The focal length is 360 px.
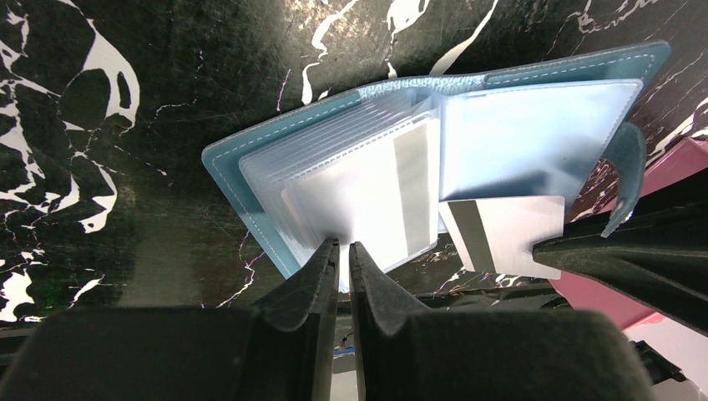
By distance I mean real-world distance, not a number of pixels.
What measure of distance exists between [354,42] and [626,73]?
0.089 metres

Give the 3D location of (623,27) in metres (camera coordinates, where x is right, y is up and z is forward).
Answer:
(0.110, 0.071, 0.142)

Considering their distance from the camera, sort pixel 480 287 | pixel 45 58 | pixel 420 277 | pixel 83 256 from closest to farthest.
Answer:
pixel 45 58, pixel 83 256, pixel 420 277, pixel 480 287

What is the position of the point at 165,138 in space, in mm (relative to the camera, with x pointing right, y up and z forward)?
(-59, 21, 116)

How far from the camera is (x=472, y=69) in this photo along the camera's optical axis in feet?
0.442

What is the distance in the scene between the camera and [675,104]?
19.8 cm

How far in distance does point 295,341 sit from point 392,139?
0.271 feet

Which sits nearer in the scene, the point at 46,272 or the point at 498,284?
the point at 46,272

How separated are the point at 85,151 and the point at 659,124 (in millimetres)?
284

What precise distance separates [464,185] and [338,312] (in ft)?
0.524

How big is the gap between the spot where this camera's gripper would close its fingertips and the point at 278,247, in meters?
0.033

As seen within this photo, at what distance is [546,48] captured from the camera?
13.8cm

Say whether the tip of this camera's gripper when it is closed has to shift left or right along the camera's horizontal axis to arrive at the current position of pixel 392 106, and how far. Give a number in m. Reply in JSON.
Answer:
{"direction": "right", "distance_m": 0.017}

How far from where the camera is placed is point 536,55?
0.139 meters

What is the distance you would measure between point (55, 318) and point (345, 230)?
0.382 ft

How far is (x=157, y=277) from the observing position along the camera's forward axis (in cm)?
16.8

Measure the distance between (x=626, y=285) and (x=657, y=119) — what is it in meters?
0.104

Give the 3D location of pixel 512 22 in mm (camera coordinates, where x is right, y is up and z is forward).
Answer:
(57, 63, 124)

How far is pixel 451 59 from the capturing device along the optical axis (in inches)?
5.04

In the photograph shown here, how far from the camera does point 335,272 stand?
130 mm

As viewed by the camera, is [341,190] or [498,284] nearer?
[341,190]

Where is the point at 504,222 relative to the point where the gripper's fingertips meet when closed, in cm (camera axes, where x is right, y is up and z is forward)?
(7.8, 0.9, 2.4)

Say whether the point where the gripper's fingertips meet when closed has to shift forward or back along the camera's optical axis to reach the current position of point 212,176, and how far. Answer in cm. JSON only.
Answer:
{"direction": "back", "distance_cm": 2.2}

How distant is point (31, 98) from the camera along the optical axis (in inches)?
3.73

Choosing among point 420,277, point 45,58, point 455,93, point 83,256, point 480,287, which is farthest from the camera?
point 480,287

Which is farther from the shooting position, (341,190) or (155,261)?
(155,261)

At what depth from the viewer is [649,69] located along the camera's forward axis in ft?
0.379
